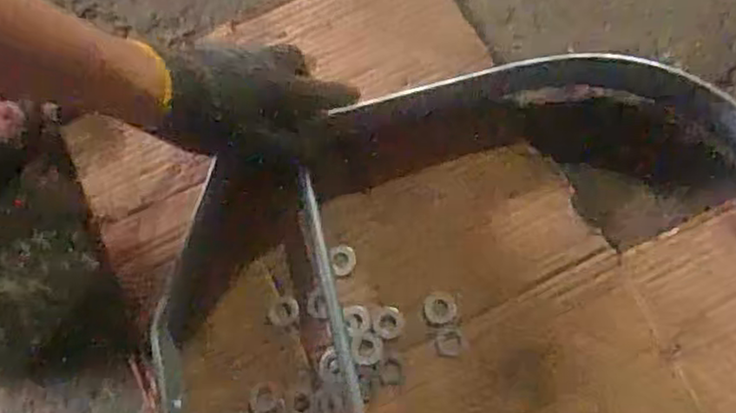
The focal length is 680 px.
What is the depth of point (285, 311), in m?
0.541
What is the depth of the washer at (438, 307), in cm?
53.9
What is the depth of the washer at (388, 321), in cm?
54.1
